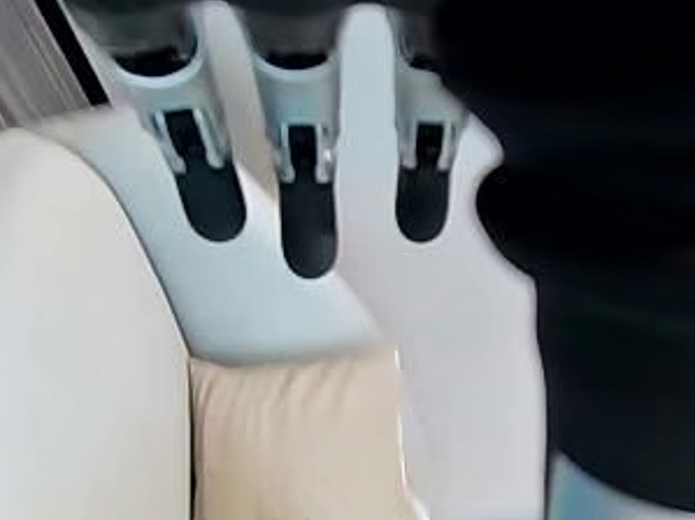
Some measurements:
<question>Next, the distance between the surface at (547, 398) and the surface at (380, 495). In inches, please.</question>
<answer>Approximately 36.8 inches.</answer>
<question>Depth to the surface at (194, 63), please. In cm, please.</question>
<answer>Its depth is about 11.8 centimetres.</answer>
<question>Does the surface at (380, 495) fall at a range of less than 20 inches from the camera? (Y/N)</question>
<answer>N</answer>
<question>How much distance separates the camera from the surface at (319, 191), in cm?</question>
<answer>I'd estimate 16.8 centimetres.</answer>
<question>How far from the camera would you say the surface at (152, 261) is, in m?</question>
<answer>About 0.983 metres from the camera.</answer>
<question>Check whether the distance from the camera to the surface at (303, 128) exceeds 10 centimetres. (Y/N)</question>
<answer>Y</answer>
